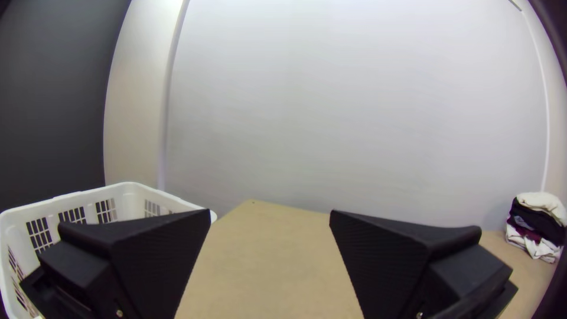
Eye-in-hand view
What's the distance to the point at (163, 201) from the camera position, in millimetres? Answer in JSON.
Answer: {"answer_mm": 556}
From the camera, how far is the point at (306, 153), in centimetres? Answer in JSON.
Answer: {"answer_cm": 61.6}
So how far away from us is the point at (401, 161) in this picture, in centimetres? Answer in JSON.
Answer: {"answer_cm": 53.3}
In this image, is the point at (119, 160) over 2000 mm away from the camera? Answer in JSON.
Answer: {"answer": false}
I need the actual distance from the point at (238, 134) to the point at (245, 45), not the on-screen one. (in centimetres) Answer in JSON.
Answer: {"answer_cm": 31.3}
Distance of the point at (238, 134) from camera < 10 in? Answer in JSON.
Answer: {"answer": false}
